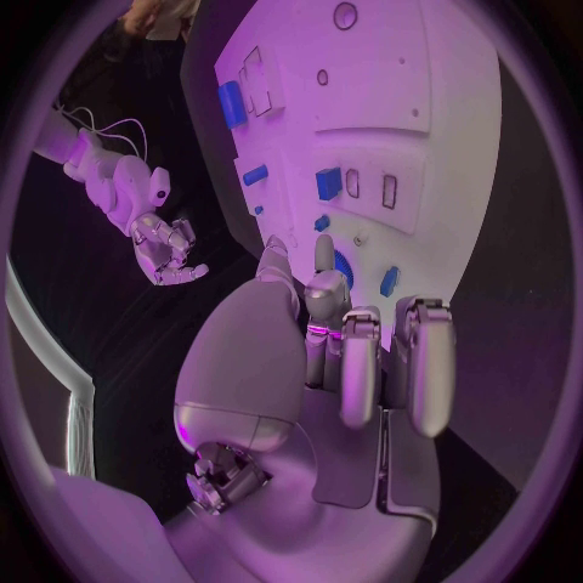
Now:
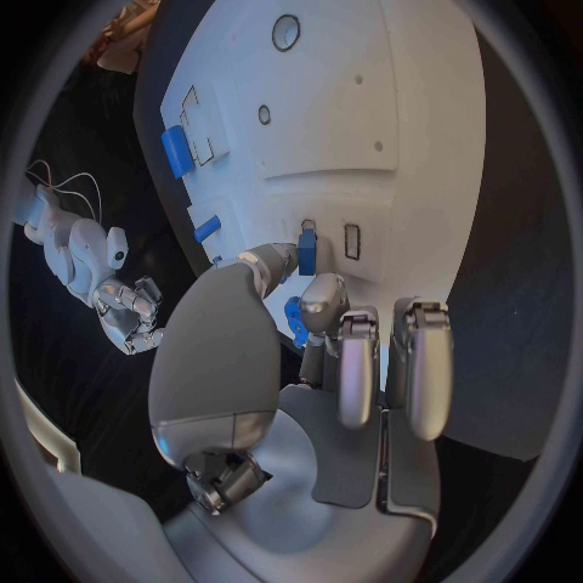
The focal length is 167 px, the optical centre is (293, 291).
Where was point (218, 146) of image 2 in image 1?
[275, 100]
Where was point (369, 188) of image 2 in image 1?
[406, 147]
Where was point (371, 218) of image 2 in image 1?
[406, 171]
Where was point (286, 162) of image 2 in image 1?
[337, 118]
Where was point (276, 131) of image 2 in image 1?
[332, 92]
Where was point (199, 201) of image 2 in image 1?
[248, 151]
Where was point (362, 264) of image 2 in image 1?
[396, 213]
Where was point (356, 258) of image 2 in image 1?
[391, 207]
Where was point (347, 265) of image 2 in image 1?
[383, 213]
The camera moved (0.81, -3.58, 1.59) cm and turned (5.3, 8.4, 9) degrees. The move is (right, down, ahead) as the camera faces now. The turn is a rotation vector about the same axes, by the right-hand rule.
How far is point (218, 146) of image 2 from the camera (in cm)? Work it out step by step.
Same point in image 1: (275, 100)
Lens distortion: too large to triangulate
Depth by eye: about 12.9 cm
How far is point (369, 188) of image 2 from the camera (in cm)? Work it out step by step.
Same point in image 1: (406, 147)
Lens distortion: too large to triangulate
Depth by eye: about 9.0 cm
